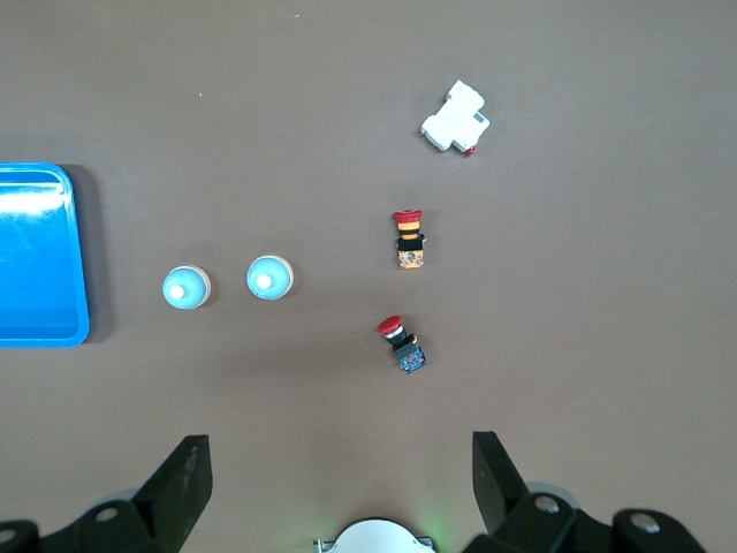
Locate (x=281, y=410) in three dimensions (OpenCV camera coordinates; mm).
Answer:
(-138, 204, 685)

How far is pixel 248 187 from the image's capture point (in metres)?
0.628

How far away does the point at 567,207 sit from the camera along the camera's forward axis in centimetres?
61.1

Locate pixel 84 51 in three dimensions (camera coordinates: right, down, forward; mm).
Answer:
(-393, -311, 605)

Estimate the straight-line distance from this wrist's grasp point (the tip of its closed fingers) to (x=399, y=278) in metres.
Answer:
0.482

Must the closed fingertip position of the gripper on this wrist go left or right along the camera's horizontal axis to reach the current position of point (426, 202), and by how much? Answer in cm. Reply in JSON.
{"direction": "right", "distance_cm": 8.8}

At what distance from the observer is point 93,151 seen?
62.8cm

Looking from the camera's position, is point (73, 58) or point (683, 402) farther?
point (683, 402)

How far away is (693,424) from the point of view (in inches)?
25.85

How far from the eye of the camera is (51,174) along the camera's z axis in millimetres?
599

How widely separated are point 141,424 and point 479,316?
554 millimetres

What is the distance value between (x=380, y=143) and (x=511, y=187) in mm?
190

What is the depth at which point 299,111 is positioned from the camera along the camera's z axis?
0.606 meters

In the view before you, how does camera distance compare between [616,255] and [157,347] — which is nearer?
[616,255]

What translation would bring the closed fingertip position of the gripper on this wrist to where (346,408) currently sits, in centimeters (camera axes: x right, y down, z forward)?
(-2.7, 13.8, 51.5)

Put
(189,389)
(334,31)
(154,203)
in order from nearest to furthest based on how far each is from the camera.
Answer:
(334,31) < (154,203) < (189,389)

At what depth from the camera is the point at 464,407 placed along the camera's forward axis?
669 millimetres

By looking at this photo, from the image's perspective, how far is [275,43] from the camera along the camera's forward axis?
592 millimetres

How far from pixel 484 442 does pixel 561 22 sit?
24.11 inches

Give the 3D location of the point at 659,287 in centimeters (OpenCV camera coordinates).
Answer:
(40.7, 1.3, 62.4)

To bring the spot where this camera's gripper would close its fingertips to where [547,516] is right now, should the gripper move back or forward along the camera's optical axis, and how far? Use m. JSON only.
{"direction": "back", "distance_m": 0.064}

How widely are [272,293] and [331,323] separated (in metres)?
0.098

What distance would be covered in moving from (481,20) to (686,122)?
30.3 centimetres

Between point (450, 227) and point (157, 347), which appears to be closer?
point (450, 227)

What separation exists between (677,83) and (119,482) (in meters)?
1.012

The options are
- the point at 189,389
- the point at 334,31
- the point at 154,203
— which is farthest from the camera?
the point at 189,389

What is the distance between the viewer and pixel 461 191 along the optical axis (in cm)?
61.4
